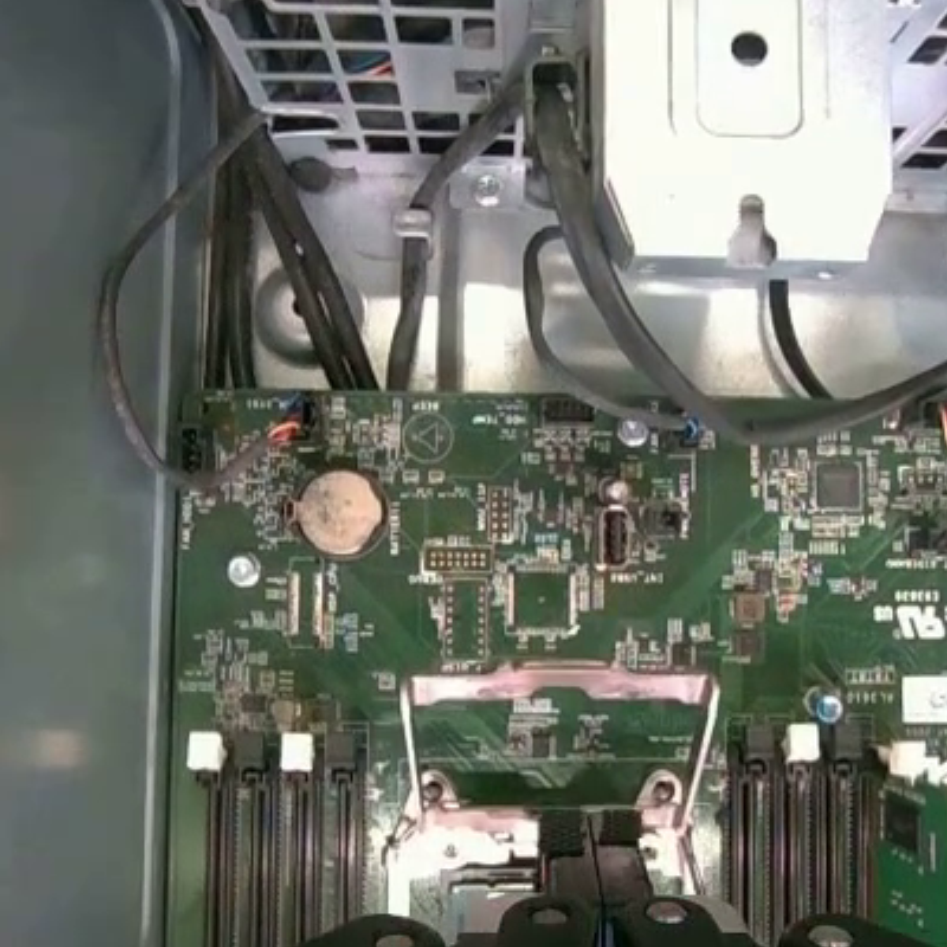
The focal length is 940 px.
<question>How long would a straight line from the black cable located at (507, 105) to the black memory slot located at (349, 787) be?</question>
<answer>15.9 cm</answer>
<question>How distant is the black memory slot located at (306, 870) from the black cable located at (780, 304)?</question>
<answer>18.1 cm</answer>
